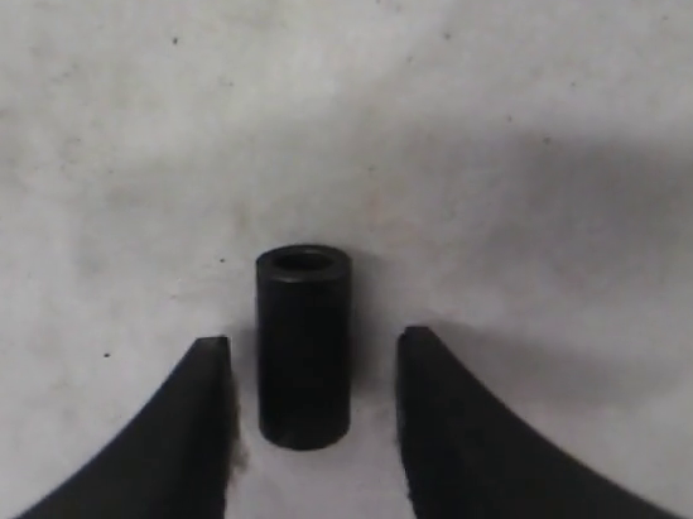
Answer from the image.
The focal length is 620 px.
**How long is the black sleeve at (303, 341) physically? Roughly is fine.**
Looks like 0.04 metres.

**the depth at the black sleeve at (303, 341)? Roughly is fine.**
I'd estimate 0.10 metres.

